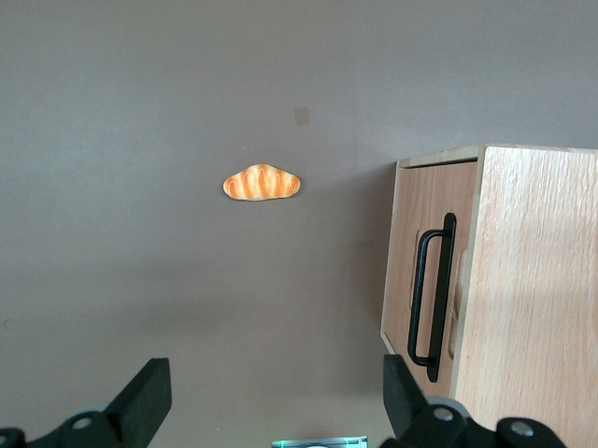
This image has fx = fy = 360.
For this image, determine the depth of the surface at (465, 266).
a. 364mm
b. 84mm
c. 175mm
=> a.
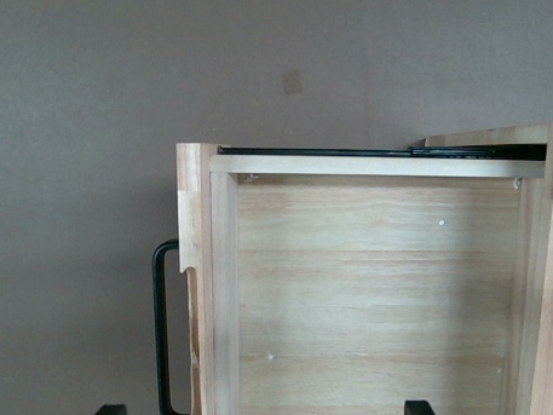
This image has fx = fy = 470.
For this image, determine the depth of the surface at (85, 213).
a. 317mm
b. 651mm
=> b.
